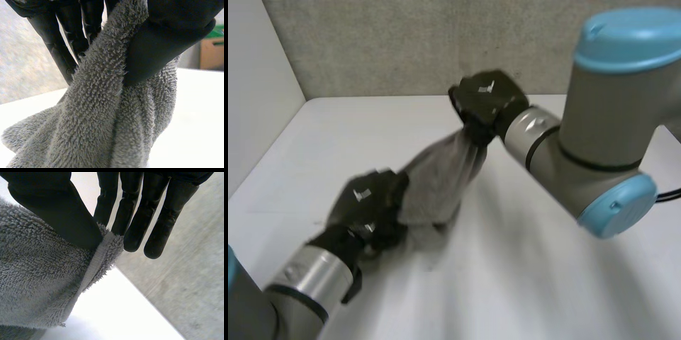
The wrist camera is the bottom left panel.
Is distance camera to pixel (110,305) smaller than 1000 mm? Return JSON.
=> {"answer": true}
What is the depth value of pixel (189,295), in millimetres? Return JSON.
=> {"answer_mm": 551}
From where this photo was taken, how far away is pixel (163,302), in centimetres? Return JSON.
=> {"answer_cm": 60.7}
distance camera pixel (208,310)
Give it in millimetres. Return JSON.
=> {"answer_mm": 508}
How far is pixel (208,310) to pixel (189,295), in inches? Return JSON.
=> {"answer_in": 3.1}
